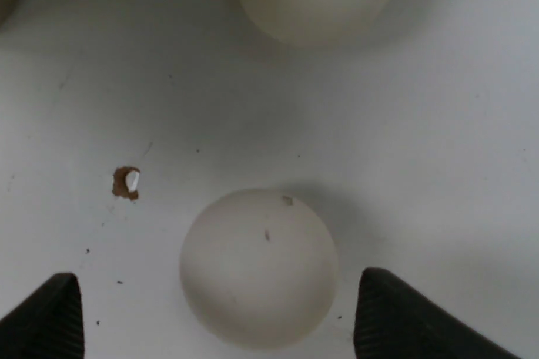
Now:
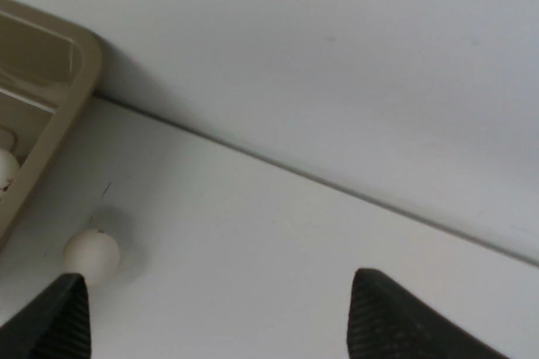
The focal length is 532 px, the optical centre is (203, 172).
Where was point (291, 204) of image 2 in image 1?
out of view
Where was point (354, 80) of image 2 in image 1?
out of view
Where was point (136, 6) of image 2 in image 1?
out of view
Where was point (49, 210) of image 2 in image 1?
out of view
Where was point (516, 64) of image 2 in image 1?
out of view
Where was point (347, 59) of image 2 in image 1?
out of view
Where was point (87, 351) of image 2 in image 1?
on the gripper
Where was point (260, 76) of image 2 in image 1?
out of view
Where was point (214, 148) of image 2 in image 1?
out of view
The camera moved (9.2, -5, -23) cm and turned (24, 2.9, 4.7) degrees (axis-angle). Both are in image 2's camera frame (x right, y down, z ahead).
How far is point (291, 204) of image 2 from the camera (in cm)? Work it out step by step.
In image 1: out of view, so can't triangulate
Depth by eye: about 41.3 cm
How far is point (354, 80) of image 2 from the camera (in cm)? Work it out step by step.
In image 1: out of view, so can't triangulate
Depth by eye: about 31.8 cm
